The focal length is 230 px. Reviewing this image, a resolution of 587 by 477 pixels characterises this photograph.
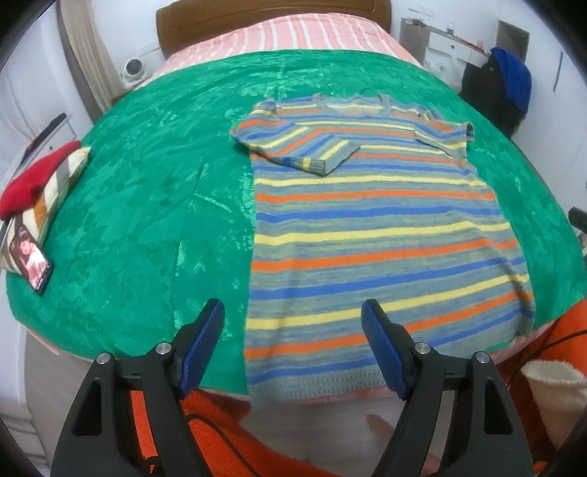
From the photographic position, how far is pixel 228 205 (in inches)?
10.36

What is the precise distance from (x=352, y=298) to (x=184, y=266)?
0.572ft

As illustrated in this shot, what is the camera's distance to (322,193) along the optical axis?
0.853 feet

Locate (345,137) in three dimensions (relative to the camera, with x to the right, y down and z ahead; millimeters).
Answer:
(87, -170, 327)

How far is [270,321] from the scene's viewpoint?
192mm

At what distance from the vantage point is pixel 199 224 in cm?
25.2

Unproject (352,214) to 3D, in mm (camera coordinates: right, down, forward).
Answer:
(68, -32, 243)

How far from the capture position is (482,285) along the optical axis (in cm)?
18.8

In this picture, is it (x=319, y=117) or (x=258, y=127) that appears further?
(x=319, y=117)

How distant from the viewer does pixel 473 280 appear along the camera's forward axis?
192 millimetres

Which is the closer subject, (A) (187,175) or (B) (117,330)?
(B) (117,330)

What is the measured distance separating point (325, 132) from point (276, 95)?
21.5 cm

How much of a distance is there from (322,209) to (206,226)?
135 mm

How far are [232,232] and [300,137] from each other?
0.186m

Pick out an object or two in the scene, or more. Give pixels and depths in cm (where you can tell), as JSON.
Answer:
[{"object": "green bedcover", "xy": [139, 205], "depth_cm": 28.0}, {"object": "striped short-sleeved shirt", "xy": [371, 227], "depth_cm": 23.3}, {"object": "phone", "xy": [34, 262]}, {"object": "orange sleeve", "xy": [220, 433]}, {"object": "patterned cushion", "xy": [60, 188]}]

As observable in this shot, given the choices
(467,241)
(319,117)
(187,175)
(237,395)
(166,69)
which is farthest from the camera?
(166,69)

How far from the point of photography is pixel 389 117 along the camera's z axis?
0.367 metres

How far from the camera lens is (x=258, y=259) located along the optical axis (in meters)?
0.219
